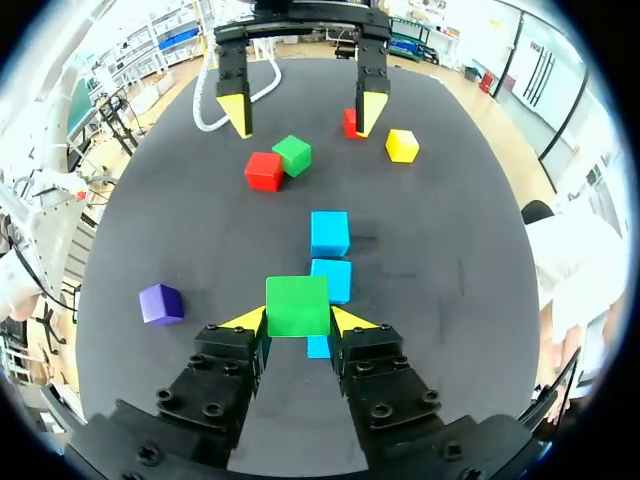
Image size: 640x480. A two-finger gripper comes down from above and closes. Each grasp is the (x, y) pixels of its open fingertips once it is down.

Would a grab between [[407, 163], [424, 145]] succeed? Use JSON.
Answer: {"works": false, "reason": "slips"}

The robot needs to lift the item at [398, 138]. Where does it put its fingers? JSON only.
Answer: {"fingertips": [[380, 152], [421, 154]]}

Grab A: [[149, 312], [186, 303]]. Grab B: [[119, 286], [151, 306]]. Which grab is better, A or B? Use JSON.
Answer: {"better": "A", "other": "finger_hits_object"}

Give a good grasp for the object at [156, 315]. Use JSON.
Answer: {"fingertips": [[156, 276], [170, 344]]}

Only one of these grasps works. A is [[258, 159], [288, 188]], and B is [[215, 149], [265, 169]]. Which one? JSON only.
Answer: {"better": "A", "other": "finger_hits_object"}

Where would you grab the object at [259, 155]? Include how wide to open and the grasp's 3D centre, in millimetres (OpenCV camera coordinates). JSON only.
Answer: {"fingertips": [[247, 158], [312, 181]], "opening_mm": 85, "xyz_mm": [-32, -71, 225]}

